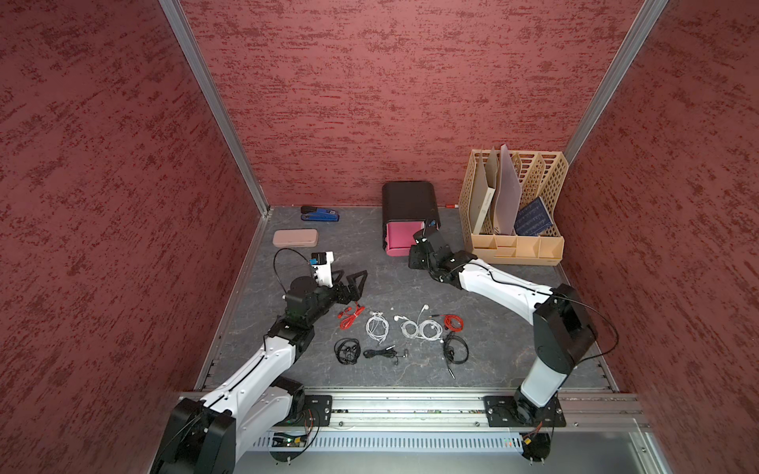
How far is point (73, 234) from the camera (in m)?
0.508
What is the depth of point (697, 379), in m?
0.625
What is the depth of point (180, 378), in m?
0.778
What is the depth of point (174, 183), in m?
0.749
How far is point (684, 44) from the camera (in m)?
0.659
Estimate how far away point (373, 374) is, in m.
0.816
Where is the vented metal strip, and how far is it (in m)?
(416, 442), 0.717 m
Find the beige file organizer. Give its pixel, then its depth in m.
(542, 173), 1.024 m
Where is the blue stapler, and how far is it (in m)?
(314, 214), 1.186 m
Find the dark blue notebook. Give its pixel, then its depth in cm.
(533, 219), 103.5 cm
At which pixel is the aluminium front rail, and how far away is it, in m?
(362, 415), 0.763 m
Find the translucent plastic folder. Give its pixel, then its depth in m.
(508, 199), 1.039 m
